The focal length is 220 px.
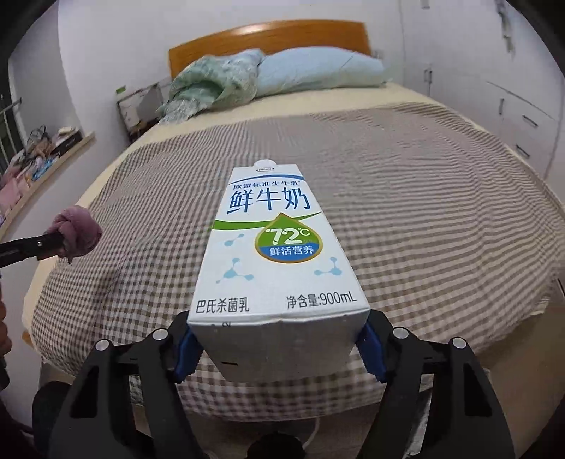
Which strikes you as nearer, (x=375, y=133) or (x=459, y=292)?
(x=459, y=292)

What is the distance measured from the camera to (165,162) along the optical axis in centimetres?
54.4

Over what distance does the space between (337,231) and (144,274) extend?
0.280 m

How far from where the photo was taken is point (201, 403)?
0.149m

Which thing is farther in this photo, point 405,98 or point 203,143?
point 405,98

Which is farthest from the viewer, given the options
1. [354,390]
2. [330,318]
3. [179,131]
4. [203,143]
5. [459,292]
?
[179,131]

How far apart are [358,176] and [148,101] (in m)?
2.006

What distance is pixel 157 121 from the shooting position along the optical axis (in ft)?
5.129

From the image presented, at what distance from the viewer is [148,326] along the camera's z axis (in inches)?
8.36

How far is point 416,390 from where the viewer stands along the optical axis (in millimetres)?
43

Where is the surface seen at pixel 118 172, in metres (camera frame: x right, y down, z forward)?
(-0.522, -0.201, 0.536)

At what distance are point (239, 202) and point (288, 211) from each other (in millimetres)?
38

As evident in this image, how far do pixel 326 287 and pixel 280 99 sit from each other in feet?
3.792

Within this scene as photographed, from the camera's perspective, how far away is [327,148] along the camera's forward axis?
1.523 ft

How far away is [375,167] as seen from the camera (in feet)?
1.275

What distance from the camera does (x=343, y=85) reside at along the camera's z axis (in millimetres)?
1065

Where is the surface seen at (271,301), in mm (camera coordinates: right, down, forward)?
(-3, 26, 82)
